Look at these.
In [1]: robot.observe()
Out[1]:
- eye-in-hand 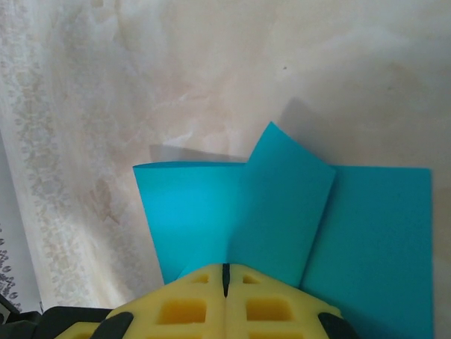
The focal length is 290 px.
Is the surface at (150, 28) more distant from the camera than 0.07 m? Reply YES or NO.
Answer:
YES.
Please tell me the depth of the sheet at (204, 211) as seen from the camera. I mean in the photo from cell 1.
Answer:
0.097 m.
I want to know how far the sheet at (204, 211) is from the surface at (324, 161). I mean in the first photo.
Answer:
0.046 m.
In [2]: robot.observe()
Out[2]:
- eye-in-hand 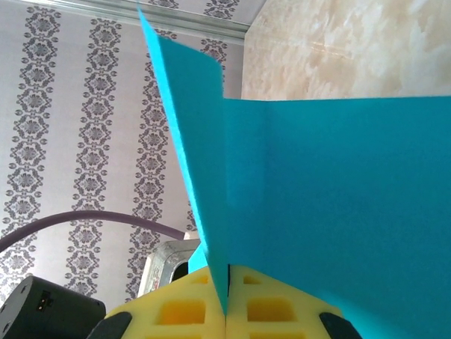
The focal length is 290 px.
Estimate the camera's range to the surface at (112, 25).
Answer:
0.705 m.
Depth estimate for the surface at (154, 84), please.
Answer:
0.724 m.
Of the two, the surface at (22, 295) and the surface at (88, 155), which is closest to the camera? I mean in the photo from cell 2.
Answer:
The surface at (22, 295).
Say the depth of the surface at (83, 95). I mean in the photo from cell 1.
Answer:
0.171 m.
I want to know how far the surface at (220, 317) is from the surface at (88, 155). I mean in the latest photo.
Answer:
0.698 m.
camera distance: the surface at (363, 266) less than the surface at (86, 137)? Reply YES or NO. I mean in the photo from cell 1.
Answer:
YES.
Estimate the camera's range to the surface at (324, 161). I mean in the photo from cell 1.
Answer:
0.064 m.
